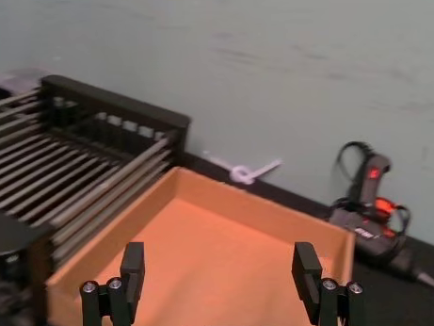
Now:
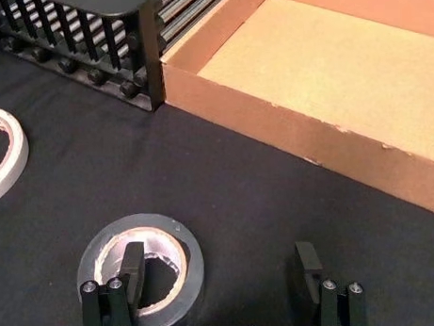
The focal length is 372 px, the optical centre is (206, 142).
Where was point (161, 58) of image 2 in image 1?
[48, 280]
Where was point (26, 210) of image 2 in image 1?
out of view
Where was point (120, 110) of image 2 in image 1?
out of view
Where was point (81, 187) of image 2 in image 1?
out of view
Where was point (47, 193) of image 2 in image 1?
out of view
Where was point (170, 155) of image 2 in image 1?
out of view
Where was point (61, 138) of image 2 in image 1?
out of view
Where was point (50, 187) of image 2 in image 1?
out of view
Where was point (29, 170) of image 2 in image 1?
out of view
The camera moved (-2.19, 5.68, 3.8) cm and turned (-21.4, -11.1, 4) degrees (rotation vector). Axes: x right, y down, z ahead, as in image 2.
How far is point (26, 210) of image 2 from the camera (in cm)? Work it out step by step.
Match in image 1: out of view, so can't triangulate
Estimated depth ≈ 22.5 cm
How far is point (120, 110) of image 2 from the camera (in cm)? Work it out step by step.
Match in image 1: out of view, so can't triangulate
Estimated depth ≈ 28.1 cm
